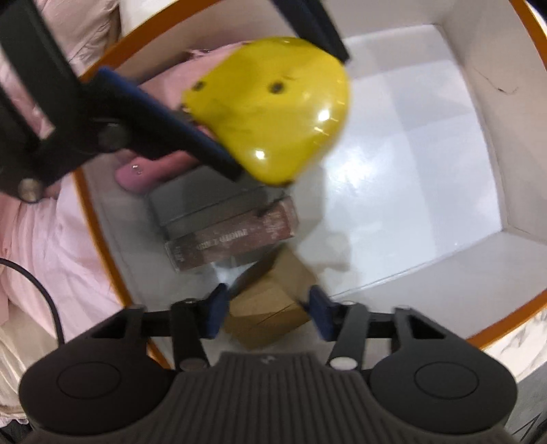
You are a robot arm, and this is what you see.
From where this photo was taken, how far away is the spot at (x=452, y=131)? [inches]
The camera is 5.2 in from the spot at (x=452, y=131).
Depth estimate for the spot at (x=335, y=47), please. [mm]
The camera is 68 mm from the spot at (x=335, y=47).
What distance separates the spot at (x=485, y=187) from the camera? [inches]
It's roughly 5.2 in from the lens.
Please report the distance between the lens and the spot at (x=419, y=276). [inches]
Its depth is about 6.3 in.
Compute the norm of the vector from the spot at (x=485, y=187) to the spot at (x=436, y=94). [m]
0.075 m
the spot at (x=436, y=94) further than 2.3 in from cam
Yes.
